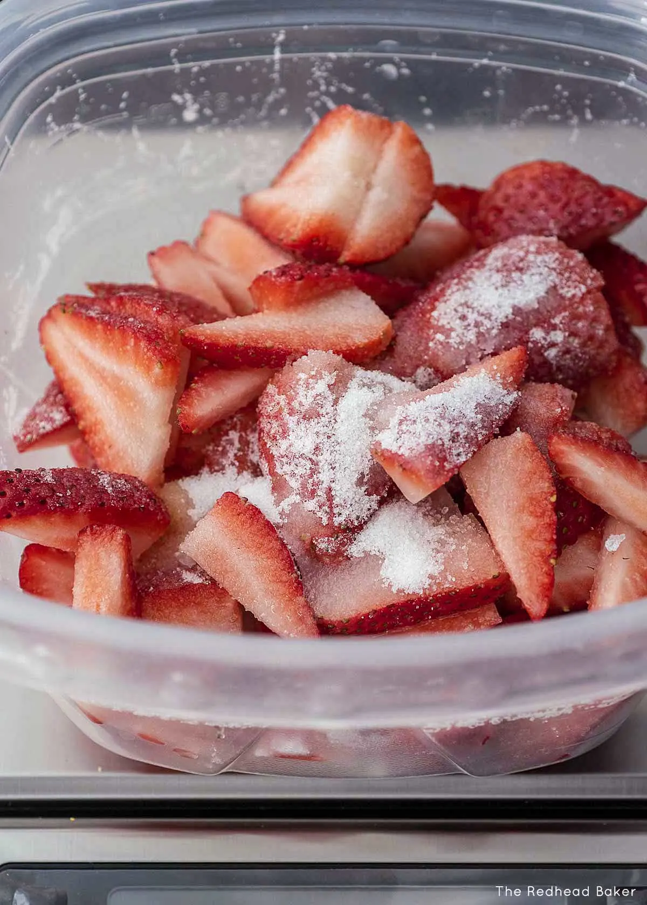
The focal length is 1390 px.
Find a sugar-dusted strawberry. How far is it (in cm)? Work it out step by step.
Location: (510, 314)
Opposite edges: (394, 325), (606, 307)
Span in pixels = sqrt((606 - 394)^2 + (325 - 307)^2) = 213 px
Physical span: about 3.8 cm
Depth = focal length * physical span / span in pixels = 1390 * 3.8 / 213 = 24.8 cm
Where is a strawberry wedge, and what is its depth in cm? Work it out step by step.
Location: (518, 514)
Opposite edges: (498, 438), (542, 615)
Span in pixels = sqrt((542 - 498)^2 + (615 - 438)^2) = 182 px
Physical span: about 2.9 cm
Depth = focal length * physical span / span in pixels = 1390 * 2.9 / 182 = 22.1 cm
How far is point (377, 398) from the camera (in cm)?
23.0
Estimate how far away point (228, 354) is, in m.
0.238
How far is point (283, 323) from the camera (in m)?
0.244
